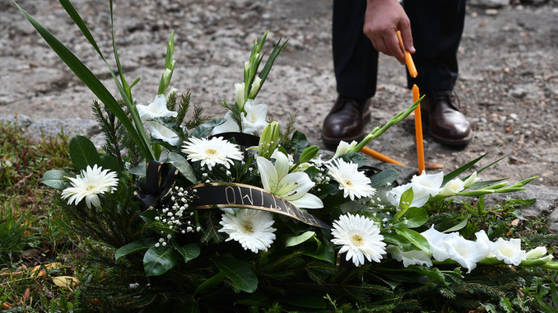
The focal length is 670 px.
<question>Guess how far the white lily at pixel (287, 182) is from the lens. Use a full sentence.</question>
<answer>The depth of the white lily at pixel (287, 182) is 109.3 cm.</answer>
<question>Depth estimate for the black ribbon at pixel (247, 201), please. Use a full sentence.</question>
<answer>The depth of the black ribbon at pixel (247, 201) is 104.8 cm.</answer>
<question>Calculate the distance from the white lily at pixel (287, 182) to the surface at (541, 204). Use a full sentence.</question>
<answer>The segment joining the white lily at pixel (287, 182) and the surface at (541, 204) has a length of 63.0 cm.</answer>
